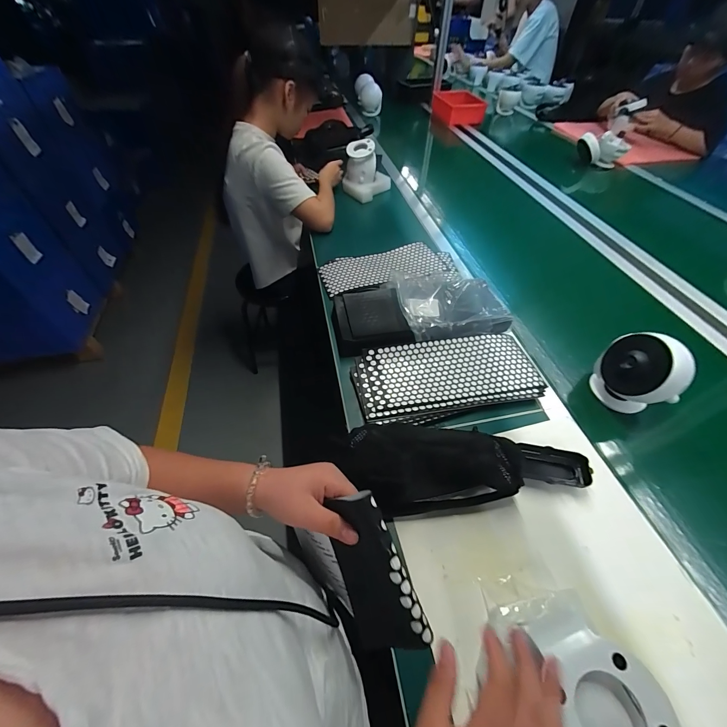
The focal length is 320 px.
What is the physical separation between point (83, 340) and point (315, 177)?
51.73 inches

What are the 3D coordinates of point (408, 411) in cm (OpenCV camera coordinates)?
(7.8, 8.2, 55.0)

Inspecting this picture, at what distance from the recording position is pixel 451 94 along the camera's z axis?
165.9cm

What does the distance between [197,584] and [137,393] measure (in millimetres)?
1616

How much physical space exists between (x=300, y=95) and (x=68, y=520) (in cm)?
107.5

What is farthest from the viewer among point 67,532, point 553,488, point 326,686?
point 553,488

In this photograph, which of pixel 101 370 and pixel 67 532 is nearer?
pixel 67 532

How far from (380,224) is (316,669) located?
1.240 m

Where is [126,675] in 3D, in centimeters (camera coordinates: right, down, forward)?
(-11.3, 14.8, 15.2)

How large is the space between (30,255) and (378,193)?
1422 mm

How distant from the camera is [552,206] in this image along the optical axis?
3.619ft

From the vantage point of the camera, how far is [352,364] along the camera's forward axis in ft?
2.045

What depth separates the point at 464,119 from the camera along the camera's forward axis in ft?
4.898

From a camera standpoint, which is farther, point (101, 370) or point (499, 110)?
point (499, 110)

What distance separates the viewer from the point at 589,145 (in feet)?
4.116

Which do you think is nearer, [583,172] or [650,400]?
[650,400]

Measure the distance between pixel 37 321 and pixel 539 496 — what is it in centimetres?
186.4

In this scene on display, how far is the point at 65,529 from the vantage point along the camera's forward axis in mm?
177

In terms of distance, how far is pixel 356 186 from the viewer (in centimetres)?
106.7

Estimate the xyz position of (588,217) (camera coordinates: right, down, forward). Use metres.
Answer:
(0.745, -0.482, 1.058)

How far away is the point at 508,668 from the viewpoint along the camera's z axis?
22.8 centimetres

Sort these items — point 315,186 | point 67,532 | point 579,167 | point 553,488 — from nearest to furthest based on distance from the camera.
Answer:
point 67,532
point 553,488
point 315,186
point 579,167

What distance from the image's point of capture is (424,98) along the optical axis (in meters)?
1.698
